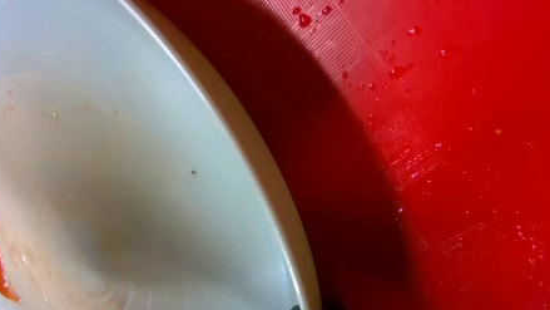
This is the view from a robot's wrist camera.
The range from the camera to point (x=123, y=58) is 99 millimetres.
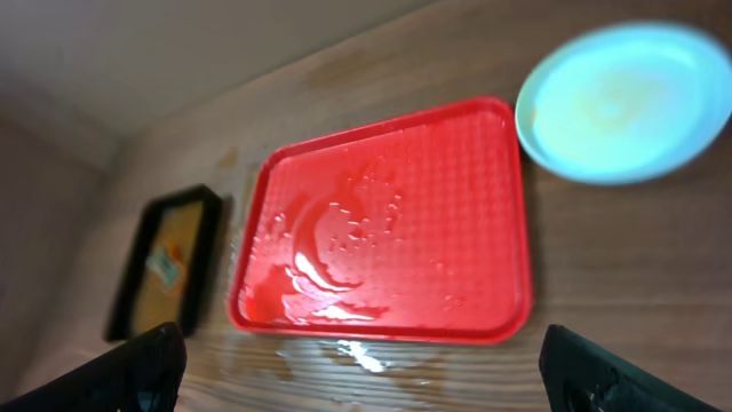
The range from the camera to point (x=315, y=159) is 593 millimetres.
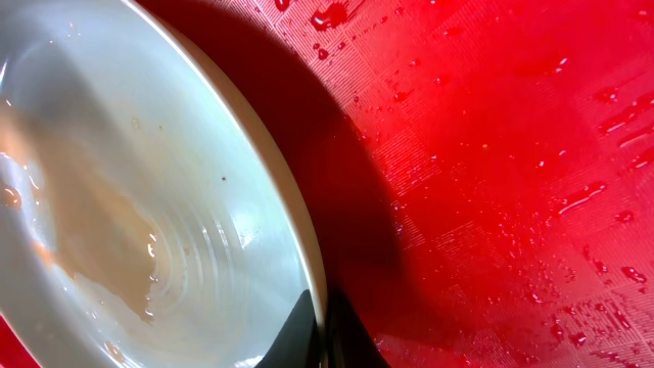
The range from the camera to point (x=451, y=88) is 67 millimetres.
